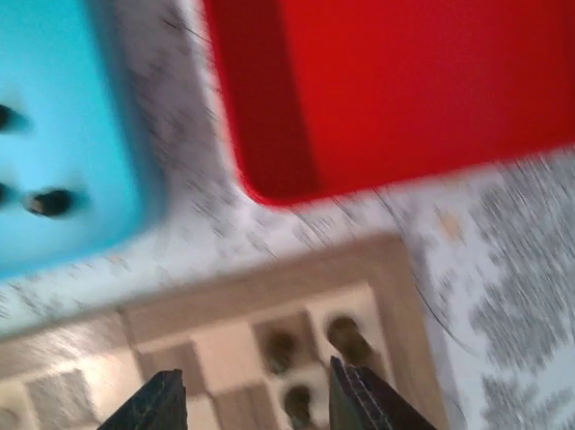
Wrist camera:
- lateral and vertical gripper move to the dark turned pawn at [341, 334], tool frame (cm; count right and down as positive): [3.5, 5.9]
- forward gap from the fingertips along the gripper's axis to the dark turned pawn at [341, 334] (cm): 9.6
